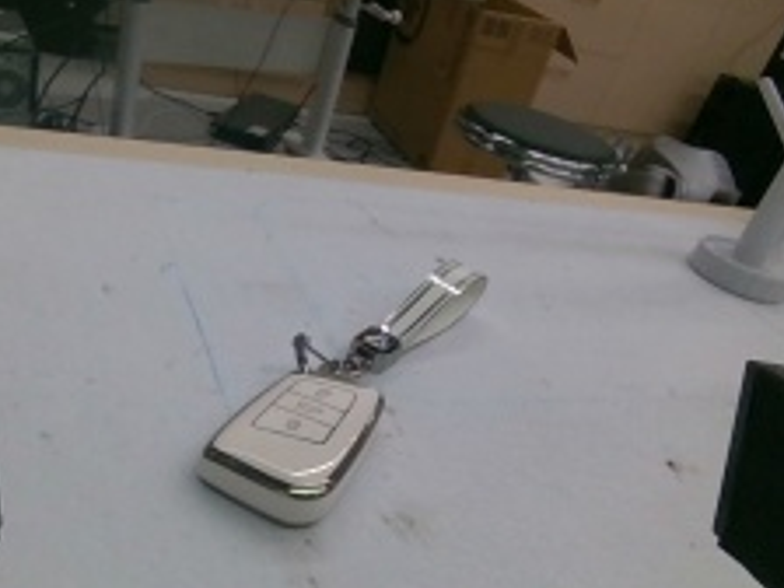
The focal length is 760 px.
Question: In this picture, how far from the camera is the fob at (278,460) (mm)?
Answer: 222 millimetres

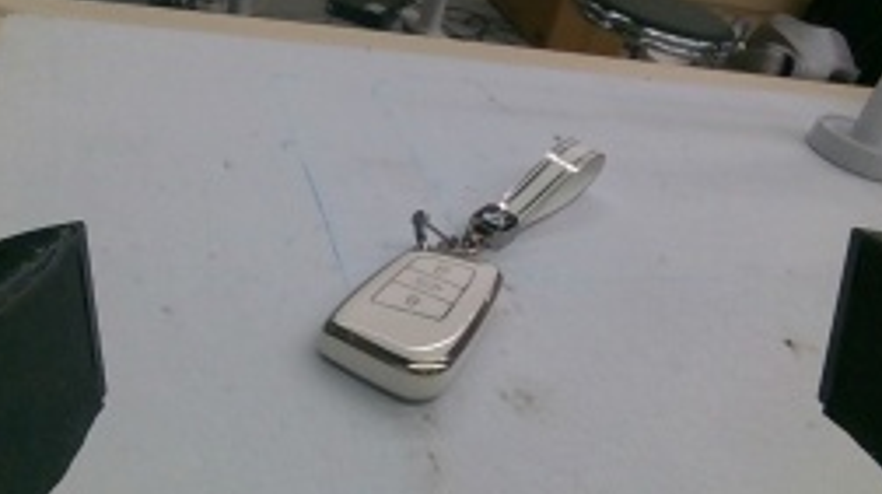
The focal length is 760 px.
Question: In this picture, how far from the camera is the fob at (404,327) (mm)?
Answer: 227 millimetres

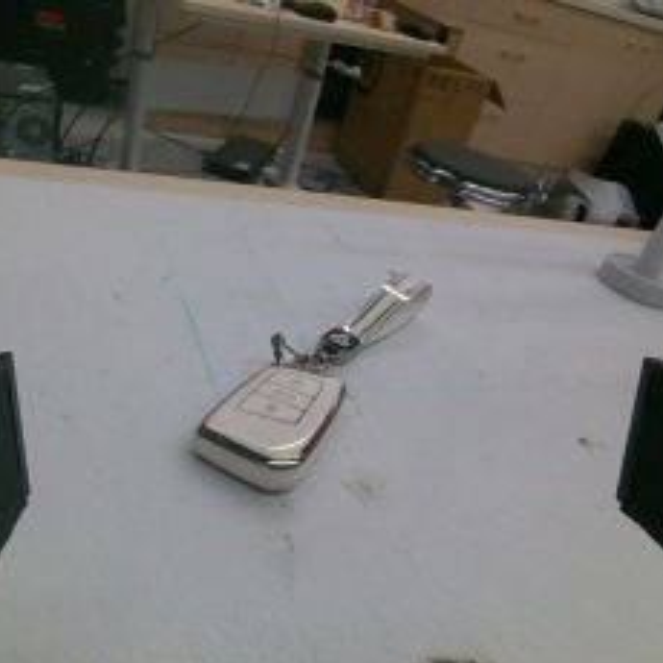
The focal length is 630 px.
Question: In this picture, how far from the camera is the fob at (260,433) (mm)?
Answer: 222 millimetres

